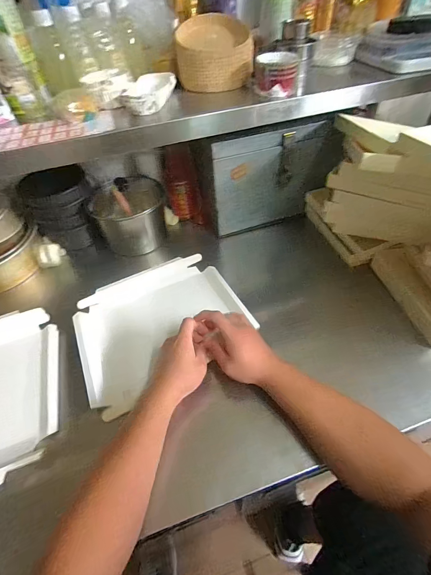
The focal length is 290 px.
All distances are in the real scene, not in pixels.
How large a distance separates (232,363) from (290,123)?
1.655ft

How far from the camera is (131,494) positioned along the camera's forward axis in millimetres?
372

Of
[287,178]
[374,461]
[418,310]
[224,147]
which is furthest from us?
[287,178]

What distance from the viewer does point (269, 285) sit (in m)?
1.07

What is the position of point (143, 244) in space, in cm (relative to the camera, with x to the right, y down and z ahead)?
(-19.1, -11.5, 77.2)

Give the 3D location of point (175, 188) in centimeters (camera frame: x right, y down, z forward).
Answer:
(-10.5, -26.3, 77.2)

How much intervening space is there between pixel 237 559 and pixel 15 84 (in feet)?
4.53

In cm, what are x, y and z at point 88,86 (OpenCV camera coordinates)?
(-23.1, -36.5, 52.7)

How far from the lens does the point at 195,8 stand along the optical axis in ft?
1.95

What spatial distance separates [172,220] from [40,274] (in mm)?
370

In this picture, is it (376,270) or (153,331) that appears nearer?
(153,331)

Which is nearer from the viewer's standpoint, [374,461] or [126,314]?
[374,461]

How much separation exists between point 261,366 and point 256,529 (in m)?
0.87

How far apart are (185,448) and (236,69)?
0.72m

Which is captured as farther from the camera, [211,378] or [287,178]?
[287,178]

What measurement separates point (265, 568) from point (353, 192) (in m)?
1.14

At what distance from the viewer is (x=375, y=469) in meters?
0.38

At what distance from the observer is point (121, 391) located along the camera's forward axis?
51.2cm

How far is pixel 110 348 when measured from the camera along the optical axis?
21.52 inches

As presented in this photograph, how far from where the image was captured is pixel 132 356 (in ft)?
1.81

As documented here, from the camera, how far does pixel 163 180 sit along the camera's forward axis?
773 millimetres

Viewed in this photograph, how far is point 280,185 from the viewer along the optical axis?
71.5 centimetres

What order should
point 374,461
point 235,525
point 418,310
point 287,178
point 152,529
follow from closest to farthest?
point 374,461, point 152,529, point 418,310, point 287,178, point 235,525
